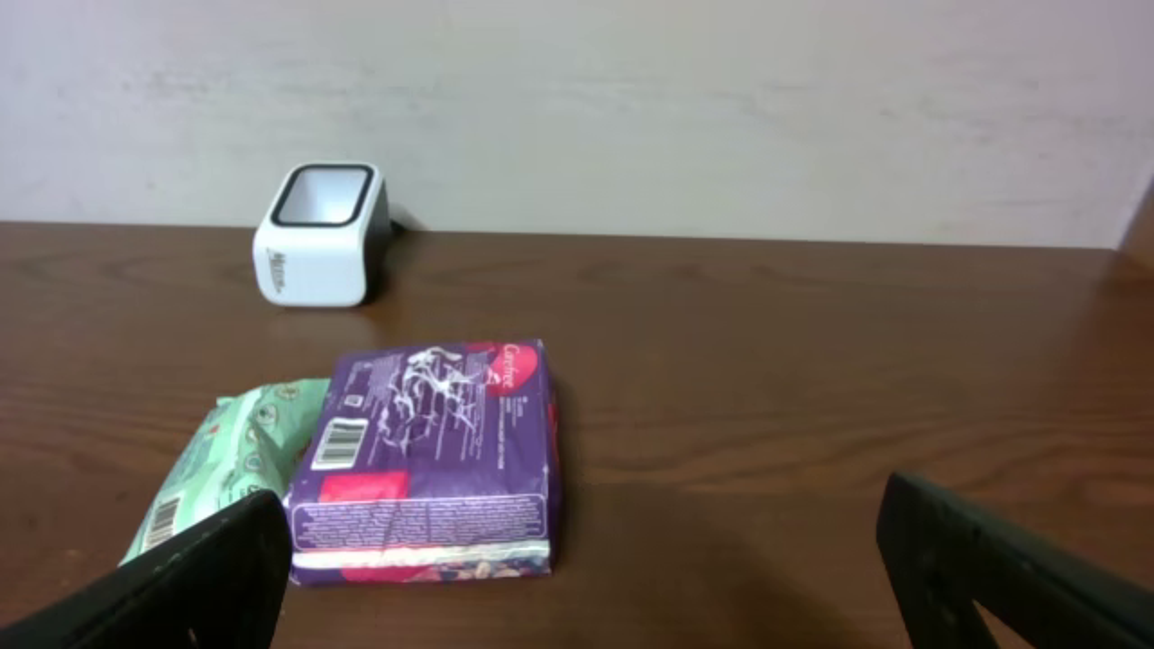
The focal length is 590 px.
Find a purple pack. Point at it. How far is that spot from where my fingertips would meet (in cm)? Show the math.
Where the fingertips would meet: pixel (570, 537), depth ≈ 9.5 cm
Purple pack: pixel (422, 502), depth ≈ 24.3 cm
Ahead = object depth − fingertip depth = 24.3 − 9.5 = 14.8 cm
Right of the fingertips ≈ -6.2 cm
Down from the fingertips ≈ 4.0 cm
Total distance = √(ahead² + right² + down²) = √(14.8² + (-6.2)² + 4.0²) = 16.5 cm
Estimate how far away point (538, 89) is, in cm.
53.4
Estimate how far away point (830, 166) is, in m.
0.561
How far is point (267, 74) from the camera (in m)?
0.534
